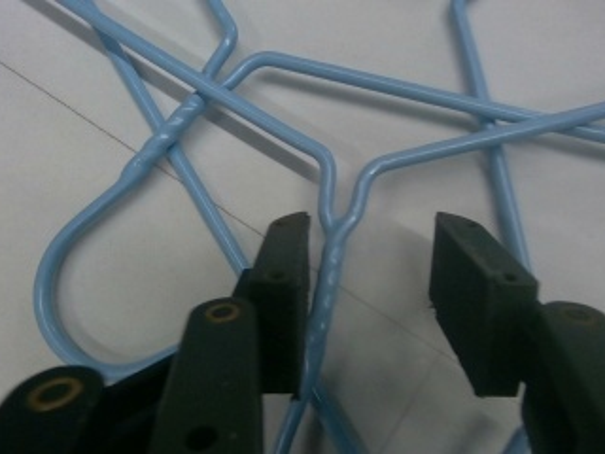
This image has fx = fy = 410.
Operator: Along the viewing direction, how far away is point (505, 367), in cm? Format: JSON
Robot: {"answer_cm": 6.8}
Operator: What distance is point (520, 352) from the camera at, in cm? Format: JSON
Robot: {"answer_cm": 6.7}
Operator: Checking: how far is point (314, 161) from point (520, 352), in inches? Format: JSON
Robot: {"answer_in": 3.0}
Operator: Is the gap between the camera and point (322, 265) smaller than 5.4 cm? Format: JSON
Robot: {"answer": false}
